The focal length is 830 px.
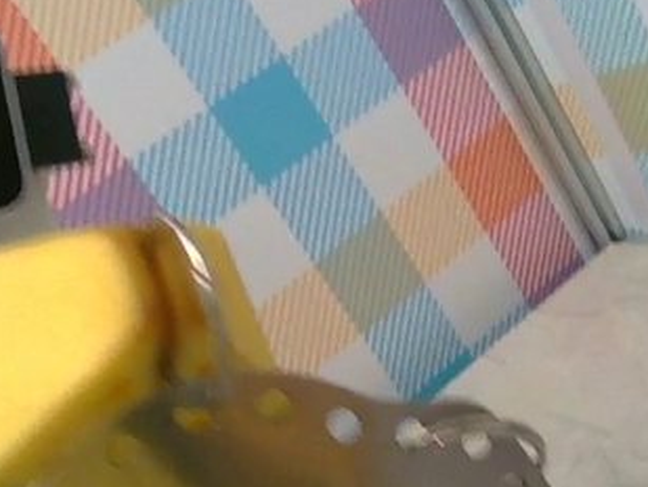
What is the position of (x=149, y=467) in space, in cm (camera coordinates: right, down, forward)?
(-2.3, 3.0, 10.9)

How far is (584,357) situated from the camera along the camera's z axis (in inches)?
27.14

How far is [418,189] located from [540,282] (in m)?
0.179

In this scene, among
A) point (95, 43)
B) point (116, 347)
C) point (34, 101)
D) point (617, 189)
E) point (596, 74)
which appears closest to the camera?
point (116, 347)

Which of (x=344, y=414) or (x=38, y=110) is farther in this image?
(x=38, y=110)

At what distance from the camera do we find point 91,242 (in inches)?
3.91

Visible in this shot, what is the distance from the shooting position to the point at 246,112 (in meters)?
0.772

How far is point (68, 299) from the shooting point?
0.323 ft

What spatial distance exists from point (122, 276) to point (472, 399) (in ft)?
2.198

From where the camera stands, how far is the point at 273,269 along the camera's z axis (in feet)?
2.573

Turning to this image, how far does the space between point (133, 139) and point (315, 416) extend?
2.117 feet

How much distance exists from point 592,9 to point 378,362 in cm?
38.3

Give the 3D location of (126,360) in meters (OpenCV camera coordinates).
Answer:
(-0.023, 0.014, 0.095)

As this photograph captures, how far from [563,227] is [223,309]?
0.849m

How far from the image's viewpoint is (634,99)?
2.523 ft

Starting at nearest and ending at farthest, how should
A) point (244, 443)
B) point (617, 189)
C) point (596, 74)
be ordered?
point (244, 443), point (596, 74), point (617, 189)

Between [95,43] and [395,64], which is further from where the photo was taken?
[395,64]

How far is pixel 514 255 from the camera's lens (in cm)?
88.3

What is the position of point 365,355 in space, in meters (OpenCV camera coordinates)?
(0.042, 0.113, 0.820)

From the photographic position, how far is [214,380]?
0.105 metres

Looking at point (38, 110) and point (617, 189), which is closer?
point (38, 110)

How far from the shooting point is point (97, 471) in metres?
0.105

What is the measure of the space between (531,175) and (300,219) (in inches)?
10.50
